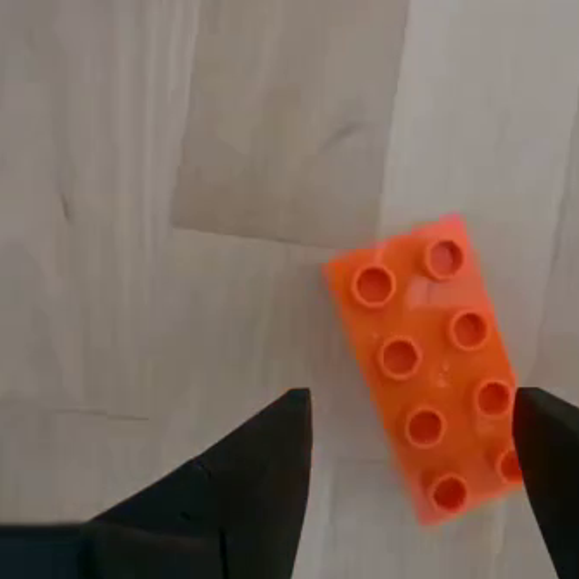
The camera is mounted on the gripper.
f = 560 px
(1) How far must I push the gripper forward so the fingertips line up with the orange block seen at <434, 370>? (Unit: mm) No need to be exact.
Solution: 16 mm.
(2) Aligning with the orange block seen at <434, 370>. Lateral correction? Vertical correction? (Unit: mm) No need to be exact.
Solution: Right 6 mm, then up 1 mm.
